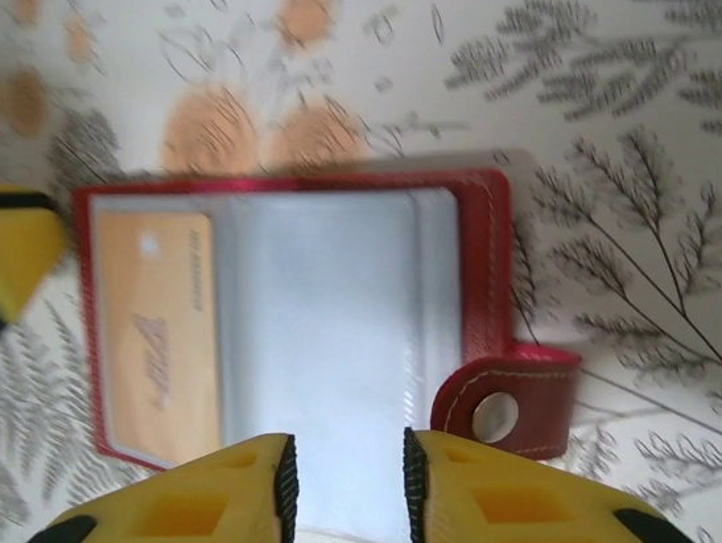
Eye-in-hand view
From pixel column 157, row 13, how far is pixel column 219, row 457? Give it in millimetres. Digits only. 152
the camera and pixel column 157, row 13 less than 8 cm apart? No.
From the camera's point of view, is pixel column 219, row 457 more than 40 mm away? Yes.
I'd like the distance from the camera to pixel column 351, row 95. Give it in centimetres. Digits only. 14
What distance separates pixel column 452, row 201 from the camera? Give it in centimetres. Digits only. 13
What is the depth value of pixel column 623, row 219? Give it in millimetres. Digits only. 111
